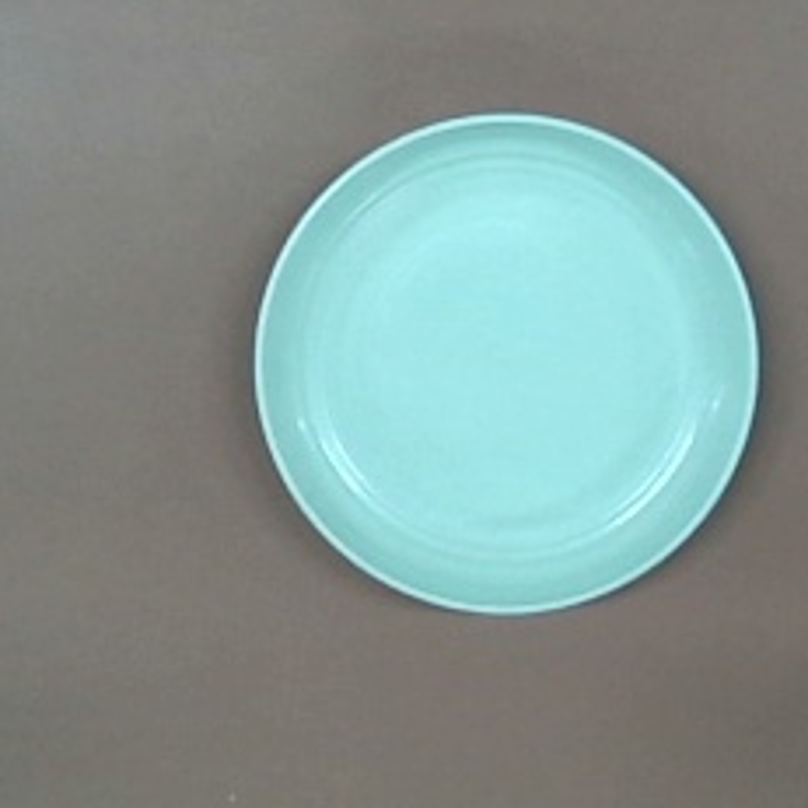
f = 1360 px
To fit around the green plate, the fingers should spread 199 millimeters.
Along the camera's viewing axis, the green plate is 555 millimeters out.
